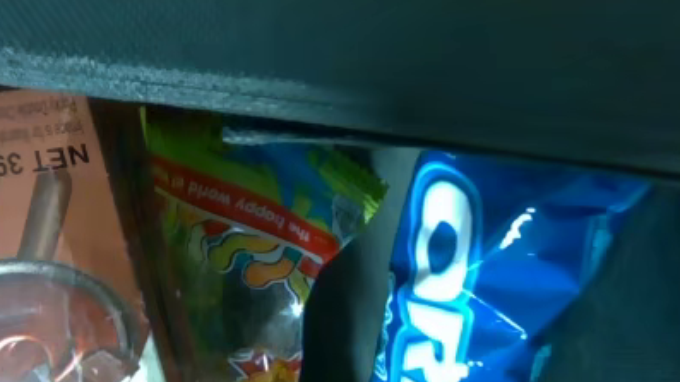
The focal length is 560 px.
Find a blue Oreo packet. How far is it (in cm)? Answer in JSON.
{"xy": [509, 223], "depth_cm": 11.5}
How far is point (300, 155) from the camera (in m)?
0.147
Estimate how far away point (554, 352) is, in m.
0.142
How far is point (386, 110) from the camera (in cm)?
6.8
